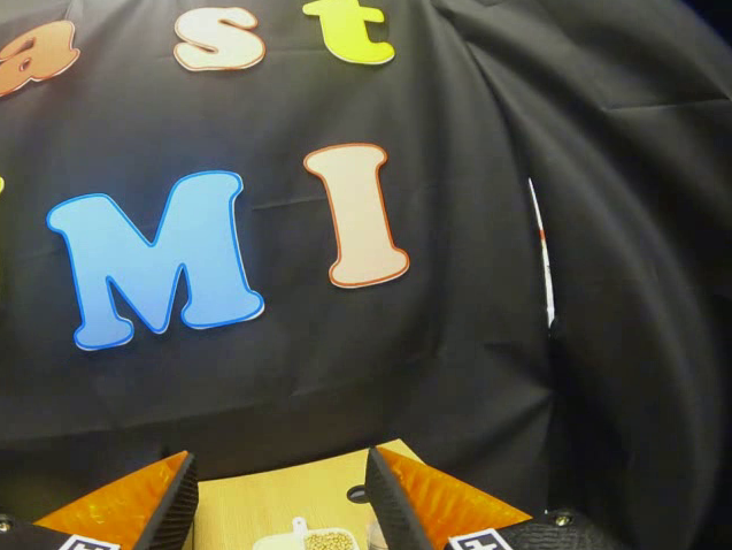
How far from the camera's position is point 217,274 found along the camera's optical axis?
545 mm

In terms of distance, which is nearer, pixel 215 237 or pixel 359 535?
pixel 359 535

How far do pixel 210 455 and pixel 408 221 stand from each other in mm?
605

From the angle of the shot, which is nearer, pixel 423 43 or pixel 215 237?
pixel 215 237

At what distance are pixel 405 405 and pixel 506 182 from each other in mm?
544

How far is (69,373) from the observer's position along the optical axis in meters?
0.43

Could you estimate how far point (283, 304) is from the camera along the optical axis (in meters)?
0.59

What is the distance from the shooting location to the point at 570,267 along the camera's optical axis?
0.64m

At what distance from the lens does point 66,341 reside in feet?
1.42

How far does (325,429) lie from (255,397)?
0.15m

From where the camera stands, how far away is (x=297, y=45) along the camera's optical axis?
604 millimetres

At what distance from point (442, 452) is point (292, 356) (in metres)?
0.40

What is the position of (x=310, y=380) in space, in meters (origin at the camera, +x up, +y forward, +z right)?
(-0.207, 0.609, -0.091)

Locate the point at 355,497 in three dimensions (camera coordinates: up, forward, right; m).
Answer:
(-0.405, 0.498, 0.007)

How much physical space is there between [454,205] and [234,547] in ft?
2.52

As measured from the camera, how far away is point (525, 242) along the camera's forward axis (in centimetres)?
71.1

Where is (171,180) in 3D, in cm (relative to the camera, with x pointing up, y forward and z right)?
(18.1, 51.2, -30.1)

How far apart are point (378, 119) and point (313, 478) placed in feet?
2.51

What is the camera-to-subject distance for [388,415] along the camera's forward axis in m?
0.67

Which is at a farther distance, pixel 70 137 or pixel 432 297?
pixel 432 297

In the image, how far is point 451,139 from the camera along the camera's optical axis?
2.287ft
